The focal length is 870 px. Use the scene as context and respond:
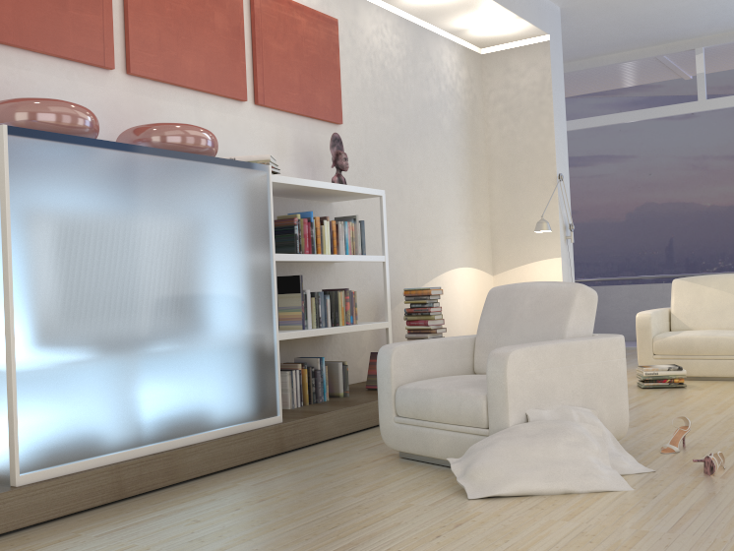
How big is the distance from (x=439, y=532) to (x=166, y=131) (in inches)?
93.3

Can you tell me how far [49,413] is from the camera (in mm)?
3428

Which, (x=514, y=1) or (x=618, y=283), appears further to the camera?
(x=618, y=283)

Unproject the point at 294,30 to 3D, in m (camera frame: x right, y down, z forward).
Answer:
(-0.51, -1.72, 6.07)

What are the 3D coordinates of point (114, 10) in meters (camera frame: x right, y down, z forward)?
(-1.38, -1.45, 4.71)

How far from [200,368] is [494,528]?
1.72 meters

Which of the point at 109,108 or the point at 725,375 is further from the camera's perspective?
the point at 725,375

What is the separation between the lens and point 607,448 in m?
4.00

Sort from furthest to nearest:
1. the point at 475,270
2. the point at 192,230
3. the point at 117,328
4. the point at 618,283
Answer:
the point at 618,283 → the point at 475,270 → the point at 192,230 → the point at 117,328

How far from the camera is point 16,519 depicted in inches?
128

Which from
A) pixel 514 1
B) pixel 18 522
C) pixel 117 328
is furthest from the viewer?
pixel 514 1

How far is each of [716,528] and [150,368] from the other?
237cm

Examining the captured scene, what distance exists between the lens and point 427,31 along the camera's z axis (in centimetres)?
785

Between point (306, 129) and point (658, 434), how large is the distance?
3.09 meters

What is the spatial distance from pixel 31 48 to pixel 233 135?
155cm

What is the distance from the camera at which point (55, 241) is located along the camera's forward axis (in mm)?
3492

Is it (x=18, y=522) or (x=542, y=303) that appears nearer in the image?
(x=18, y=522)

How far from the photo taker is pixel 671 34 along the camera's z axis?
32.8ft

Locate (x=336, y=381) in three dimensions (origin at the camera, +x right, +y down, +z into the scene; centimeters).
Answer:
(-20, 69, 571)

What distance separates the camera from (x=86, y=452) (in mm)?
3573

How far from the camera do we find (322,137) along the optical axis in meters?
6.35

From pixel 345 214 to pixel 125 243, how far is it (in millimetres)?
2924

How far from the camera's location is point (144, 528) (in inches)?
128
